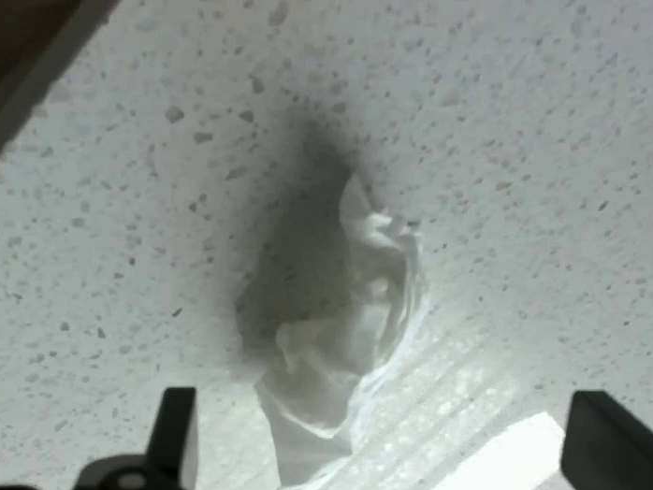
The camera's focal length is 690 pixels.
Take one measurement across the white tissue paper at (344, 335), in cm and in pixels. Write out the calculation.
Physical size ≈ 9.5 cm
Edge pixels: (279, 474), (399, 220)
Size in pixels = sqrt((399 - 279)^2 + (474 - 220)^2) = 281 px
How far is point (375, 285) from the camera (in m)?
0.200
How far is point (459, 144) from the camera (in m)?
0.219
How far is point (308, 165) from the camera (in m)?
0.209
